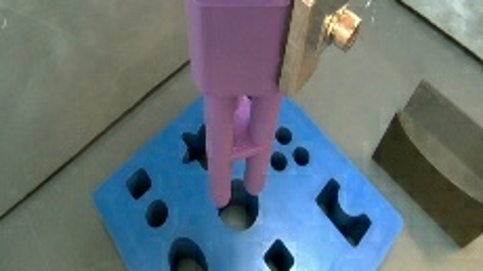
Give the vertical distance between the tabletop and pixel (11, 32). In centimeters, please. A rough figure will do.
~11 cm
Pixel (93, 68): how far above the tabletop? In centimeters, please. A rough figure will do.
~5 cm
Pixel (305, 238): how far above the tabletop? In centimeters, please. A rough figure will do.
~5 cm
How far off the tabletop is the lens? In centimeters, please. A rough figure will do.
~37 cm
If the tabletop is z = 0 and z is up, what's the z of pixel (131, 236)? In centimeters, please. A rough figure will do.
~5 cm
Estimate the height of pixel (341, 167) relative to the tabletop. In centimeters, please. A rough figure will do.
~5 cm
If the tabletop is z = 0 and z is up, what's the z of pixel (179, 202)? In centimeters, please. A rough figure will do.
~5 cm
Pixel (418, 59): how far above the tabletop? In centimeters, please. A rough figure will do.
~0 cm
